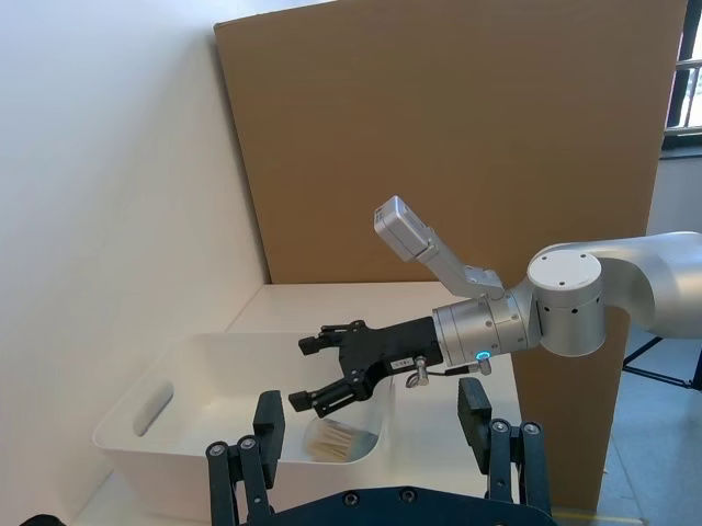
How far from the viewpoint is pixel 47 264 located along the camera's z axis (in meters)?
0.455

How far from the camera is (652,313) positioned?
1.128 feet

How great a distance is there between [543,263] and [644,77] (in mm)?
464

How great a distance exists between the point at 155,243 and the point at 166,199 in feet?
0.233

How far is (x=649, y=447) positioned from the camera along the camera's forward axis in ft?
4.207

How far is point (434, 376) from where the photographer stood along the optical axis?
62.3 centimetres

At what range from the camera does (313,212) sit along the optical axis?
860 millimetres

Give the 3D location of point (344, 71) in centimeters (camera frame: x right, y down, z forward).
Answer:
(-1.3, -31.4, 73.1)

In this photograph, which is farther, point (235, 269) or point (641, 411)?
point (641, 411)

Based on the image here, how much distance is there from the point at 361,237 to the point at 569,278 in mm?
538

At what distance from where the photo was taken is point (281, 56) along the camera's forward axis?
74.5 cm

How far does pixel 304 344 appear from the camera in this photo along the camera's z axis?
0.472 meters

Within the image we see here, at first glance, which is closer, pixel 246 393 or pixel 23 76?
pixel 23 76

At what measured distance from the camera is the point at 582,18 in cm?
62.2

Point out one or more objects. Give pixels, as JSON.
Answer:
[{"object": "swabs", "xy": [339, 442]}]

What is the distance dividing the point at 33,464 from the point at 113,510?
0.104 m

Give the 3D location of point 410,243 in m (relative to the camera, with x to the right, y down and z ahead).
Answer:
(0.045, -0.010, 0.336)

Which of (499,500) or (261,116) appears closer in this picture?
(499,500)
